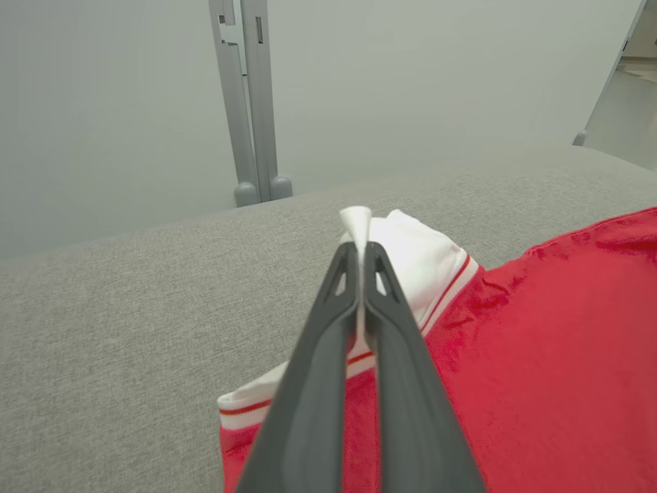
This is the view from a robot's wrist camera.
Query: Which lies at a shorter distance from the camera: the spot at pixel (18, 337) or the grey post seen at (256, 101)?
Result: The spot at pixel (18, 337) is in front.
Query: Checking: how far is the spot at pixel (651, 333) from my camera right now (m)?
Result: Roughly 0.203 meters from the viewpoint.
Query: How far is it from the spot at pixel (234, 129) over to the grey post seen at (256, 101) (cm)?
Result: The distance is about 5.9 centimeters.
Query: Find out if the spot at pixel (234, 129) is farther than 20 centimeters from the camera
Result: Yes.
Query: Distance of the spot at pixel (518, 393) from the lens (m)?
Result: I'd say 0.171 meters.
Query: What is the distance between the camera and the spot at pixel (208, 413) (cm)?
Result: It's 17.1 centimeters away.
